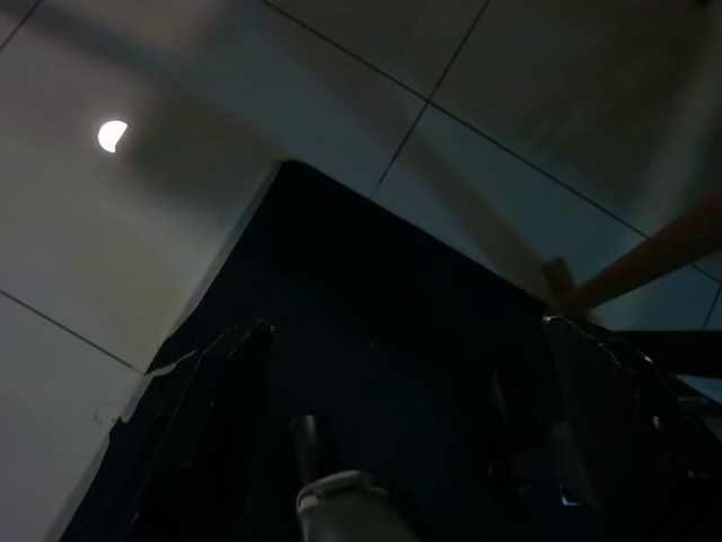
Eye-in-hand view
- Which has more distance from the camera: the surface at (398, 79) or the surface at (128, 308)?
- The surface at (398, 79)
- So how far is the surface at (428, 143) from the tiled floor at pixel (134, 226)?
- 45.0 centimetres
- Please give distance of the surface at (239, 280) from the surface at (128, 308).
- 15.1 centimetres
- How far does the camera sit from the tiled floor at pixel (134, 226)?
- 62.9 centimetres
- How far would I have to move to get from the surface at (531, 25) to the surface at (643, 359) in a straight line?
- 90.2 centimetres
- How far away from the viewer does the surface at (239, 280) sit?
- 63.9 centimetres
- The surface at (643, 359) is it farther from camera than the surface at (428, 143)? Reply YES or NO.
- NO
